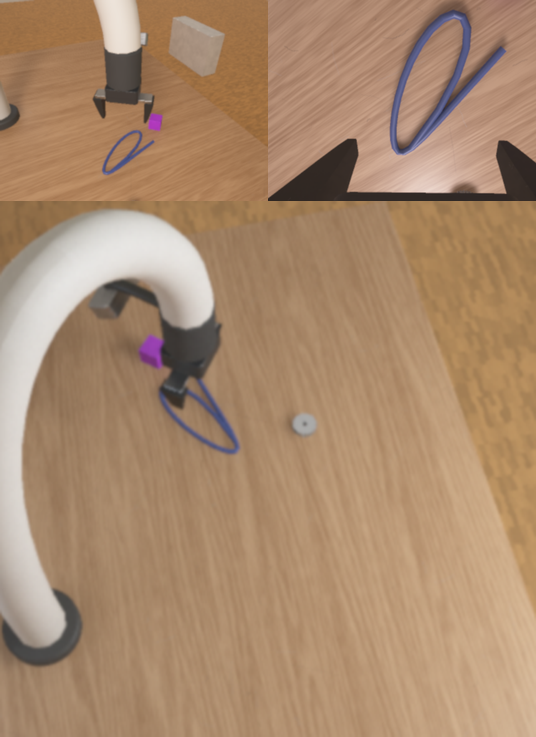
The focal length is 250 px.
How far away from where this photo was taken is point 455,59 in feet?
0.698

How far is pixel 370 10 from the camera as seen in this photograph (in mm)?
205

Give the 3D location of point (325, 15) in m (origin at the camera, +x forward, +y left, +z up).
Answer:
(0.210, 0.059, 0.066)

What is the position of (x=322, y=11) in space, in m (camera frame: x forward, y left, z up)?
(0.209, 0.060, 0.069)

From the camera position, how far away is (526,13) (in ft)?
0.632

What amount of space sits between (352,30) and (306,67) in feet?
0.173

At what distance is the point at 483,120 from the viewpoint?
0.232 m

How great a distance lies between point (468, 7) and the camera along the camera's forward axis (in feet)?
0.643

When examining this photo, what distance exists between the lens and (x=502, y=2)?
0.629 feet

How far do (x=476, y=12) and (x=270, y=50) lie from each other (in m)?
0.171

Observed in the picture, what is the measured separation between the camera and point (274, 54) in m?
0.227

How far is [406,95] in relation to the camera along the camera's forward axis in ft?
0.755

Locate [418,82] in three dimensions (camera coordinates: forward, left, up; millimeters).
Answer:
(224, -15, 16)

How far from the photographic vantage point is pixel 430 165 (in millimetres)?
258
